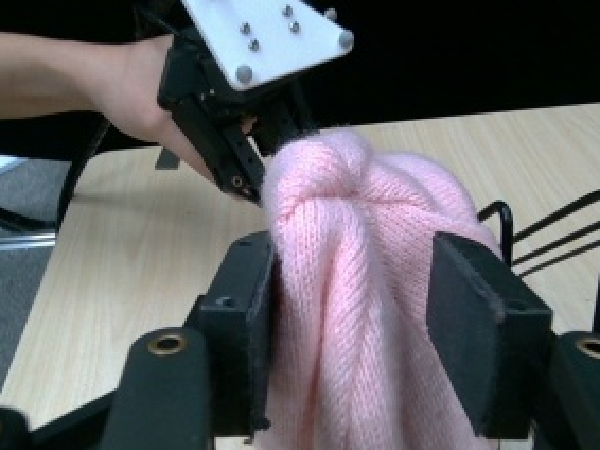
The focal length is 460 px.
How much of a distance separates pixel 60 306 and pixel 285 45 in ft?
0.851

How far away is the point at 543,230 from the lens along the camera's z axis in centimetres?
36.5

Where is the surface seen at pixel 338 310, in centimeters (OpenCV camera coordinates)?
(0.8, 1.7, 9.1)

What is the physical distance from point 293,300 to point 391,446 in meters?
0.035

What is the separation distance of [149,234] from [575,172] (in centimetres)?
38.0

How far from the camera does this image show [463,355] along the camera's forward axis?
82 millimetres

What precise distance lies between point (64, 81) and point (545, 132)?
42.6 centimetres

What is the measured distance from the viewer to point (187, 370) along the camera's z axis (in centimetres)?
6.1

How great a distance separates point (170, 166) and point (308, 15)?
278 millimetres

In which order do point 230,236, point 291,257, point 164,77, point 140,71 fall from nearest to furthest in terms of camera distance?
1. point 291,257
2. point 164,77
3. point 140,71
4. point 230,236

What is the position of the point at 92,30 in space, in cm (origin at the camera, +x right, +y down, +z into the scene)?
(-43.7, -40.9, 98.1)

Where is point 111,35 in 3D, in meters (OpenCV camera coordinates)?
(-0.399, -0.402, 0.985)

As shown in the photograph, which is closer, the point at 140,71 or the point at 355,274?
the point at 355,274

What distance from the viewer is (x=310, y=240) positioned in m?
0.092

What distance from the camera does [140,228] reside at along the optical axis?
1.288 ft

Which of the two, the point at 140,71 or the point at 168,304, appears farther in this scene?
the point at 168,304

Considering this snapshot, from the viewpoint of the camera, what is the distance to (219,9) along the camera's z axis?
7.63 inches

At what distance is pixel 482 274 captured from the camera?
0.263 feet

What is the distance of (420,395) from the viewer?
10.4 centimetres

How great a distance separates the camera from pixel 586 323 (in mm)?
306

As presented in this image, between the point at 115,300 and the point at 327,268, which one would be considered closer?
the point at 327,268

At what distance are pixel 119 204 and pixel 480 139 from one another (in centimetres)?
34.7

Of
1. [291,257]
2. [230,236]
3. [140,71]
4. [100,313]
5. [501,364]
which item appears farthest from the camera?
[230,236]
